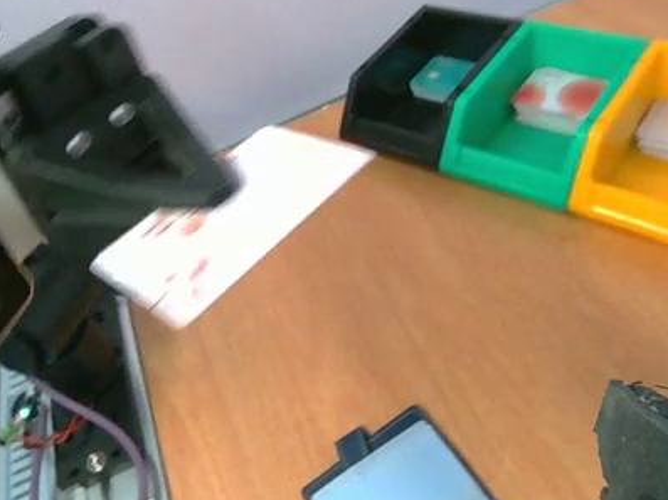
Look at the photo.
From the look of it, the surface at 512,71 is 647 mm from the camera.
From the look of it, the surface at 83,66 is 252 mm from the camera.
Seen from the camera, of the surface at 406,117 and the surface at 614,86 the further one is the surface at 406,117.
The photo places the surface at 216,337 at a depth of 585 mm.
